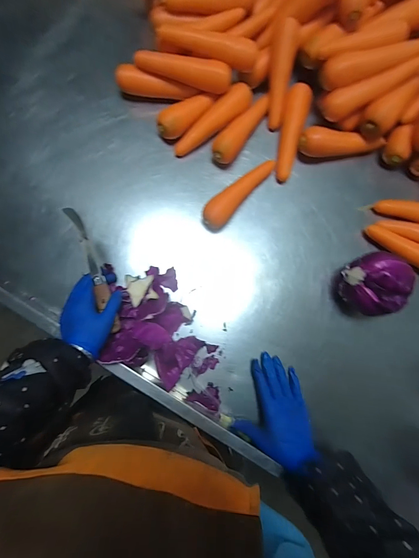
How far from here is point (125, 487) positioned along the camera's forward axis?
0.21 meters

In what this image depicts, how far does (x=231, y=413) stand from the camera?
1.613ft

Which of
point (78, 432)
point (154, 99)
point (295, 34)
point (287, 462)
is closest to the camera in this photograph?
point (78, 432)

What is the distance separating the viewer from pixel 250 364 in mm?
510

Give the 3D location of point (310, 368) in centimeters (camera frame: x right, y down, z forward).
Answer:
(18.5, 16.4, 51.3)

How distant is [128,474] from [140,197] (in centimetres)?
45.6

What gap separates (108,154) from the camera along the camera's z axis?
1.806 ft

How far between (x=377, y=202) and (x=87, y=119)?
605 mm

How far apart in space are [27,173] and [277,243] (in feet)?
1.64

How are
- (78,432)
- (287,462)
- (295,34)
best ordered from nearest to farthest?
(78,432)
(287,462)
(295,34)

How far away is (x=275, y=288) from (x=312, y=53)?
1.481 ft

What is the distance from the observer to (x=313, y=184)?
573 mm

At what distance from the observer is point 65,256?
535mm

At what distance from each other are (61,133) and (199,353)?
0.51 m

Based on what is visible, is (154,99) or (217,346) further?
(154,99)

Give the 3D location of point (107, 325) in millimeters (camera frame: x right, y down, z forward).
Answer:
(-160, 73, 438)

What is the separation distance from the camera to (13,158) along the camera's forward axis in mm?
543

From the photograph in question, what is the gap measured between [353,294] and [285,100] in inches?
15.72

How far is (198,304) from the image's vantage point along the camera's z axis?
1.702ft

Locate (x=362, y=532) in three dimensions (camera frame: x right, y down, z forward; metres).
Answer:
(0.190, 0.315, 0.348)

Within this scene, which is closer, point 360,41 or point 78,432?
point 78,432

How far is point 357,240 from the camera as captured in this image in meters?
0.55
